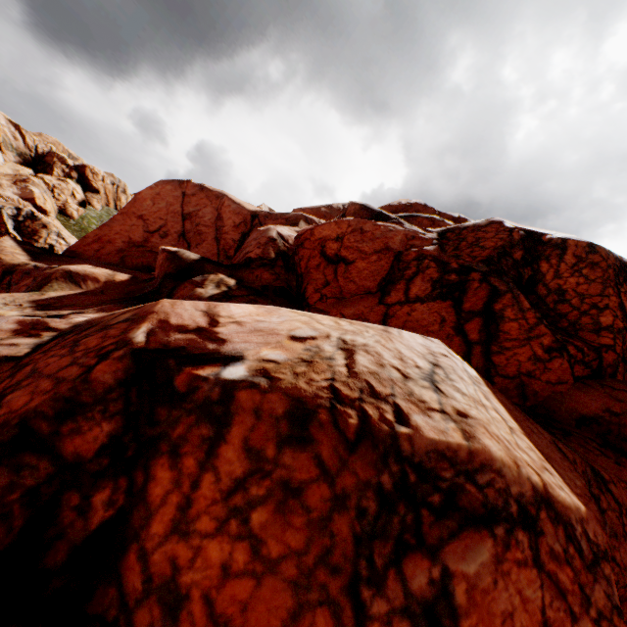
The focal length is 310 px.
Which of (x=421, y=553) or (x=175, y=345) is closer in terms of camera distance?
(x=421, y=553)

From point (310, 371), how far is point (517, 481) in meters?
3.56

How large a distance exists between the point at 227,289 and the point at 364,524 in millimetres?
12617

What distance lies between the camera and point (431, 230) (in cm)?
1619

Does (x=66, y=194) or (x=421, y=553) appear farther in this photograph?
(x=66, y=194)

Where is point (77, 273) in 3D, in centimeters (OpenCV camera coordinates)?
(-1233, -208, 1641)

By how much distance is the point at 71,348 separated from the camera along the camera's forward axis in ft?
17.6

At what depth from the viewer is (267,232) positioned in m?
19.5

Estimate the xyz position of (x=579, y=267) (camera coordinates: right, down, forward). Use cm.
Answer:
(1114, -191, 1313)

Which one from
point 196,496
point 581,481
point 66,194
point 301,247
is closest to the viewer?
point 196,496

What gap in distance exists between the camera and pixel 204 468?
160 inches

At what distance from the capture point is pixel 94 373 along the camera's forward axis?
4.55 meters

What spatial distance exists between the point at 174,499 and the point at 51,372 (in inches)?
111

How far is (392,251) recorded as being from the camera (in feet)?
48.3

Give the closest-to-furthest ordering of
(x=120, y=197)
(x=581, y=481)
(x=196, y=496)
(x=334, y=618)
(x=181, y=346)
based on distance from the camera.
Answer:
(x=334, y=618), (x=196, y=496), (x=181, y=346), (x=581, y=481), (x=120, y=197)

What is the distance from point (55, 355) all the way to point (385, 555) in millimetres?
5836

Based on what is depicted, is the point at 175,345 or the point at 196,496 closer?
the point at 196,496

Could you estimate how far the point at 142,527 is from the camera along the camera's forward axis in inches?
156

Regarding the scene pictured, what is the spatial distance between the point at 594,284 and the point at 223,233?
23671mm

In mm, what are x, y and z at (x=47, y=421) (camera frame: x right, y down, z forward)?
(-3579, 1457, 4219)

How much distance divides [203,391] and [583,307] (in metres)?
15.0

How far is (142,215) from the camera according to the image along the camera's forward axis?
92.2 feet

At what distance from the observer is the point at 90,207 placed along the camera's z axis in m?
50.0
